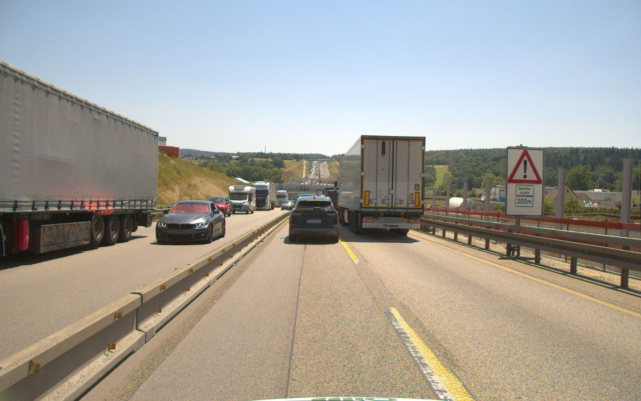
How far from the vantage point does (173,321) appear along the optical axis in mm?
6617

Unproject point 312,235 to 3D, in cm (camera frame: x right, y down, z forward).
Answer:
(-45, 124, 1854)

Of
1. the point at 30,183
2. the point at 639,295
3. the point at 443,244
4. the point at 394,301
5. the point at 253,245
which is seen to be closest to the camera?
the point at 394,301

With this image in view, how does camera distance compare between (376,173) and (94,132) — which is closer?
(94,132)

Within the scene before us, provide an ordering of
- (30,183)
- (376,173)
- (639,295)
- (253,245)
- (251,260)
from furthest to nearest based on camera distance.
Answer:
(376,173), (253,245), (251,260), (30,183), (639,295)

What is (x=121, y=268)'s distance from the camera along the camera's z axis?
11.5 m

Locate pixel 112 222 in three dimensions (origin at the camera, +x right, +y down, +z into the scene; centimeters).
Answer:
(-663, 75, 1670)

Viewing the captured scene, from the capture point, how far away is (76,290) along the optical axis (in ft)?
29.2

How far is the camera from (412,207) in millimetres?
21345

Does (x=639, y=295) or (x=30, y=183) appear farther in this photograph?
(x=30, y=183)

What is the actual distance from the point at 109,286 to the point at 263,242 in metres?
9.86

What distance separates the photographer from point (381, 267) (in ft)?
40.0

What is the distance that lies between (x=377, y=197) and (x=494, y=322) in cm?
1450

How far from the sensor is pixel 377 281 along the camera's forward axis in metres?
10.1

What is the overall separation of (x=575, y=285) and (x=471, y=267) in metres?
2.81

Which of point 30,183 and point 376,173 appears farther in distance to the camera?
point 376,173

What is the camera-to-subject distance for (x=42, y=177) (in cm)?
1212

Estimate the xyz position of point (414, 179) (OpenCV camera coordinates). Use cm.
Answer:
(350, -68, 2134)

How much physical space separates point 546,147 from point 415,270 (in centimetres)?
665

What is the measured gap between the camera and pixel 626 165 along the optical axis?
18.8m

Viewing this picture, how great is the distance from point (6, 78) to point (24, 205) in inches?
100

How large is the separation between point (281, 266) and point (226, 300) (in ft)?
13.9

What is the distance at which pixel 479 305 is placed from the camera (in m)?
7.98
